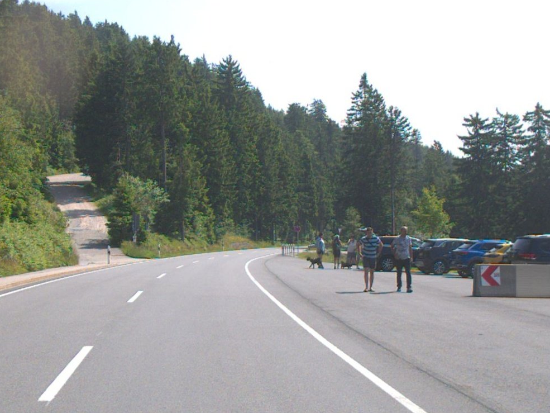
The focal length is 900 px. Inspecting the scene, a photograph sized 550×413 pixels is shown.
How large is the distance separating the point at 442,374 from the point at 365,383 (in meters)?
1.15

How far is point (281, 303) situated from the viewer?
20.2 metres

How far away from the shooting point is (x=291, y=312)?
58.9 feet

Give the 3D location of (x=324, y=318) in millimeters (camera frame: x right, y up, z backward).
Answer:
(897, -1969, -16694)

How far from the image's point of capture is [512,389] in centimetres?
929

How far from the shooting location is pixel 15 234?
4310 centimetres

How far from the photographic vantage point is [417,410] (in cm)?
807

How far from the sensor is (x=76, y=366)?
10249 mm

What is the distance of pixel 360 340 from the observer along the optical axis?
1340cm

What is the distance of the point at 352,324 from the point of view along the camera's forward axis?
1566 centimetres

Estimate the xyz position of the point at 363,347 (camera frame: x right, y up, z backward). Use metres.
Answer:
(1.21, -1.85, -12.54)

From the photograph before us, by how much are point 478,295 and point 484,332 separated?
8936 mm

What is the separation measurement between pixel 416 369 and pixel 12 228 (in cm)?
3687

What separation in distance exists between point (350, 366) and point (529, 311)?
9.19 meters

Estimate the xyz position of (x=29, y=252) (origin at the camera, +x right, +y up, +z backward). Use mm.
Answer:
(-11635, -2074, -41855)

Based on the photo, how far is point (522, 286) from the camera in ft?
79.1

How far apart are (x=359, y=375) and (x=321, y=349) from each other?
2.26 meters
